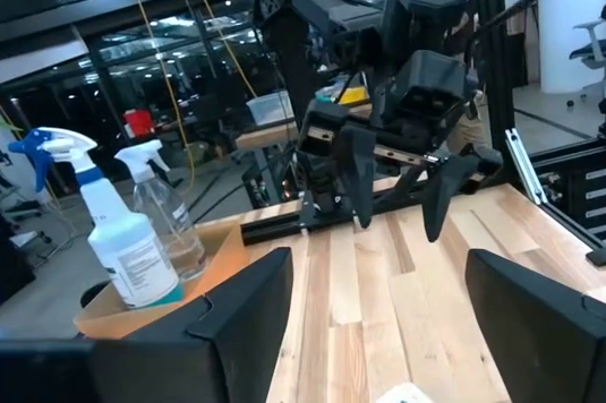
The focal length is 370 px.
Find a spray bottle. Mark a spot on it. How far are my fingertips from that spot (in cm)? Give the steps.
Where the fingertips would meet: at (385, 267), depth ≈ 11.0 cm
Spray bottle: at (159, 200), depth ≈ 63.4 cm
Forward = object depth - fingertip depth = 63.4 - 11.0 = 52.4 cm
Right of the fingertips ≈ -34.4 cm
Down from the fingertips ≈ -2.3 cm
Distance = √(forward² + right² + down²) = √(52.4² + (-34.4)² + (-2.3)²) = 62.7 cm
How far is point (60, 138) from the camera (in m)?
0.511
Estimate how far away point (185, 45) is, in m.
4.449
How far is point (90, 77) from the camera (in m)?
4.514
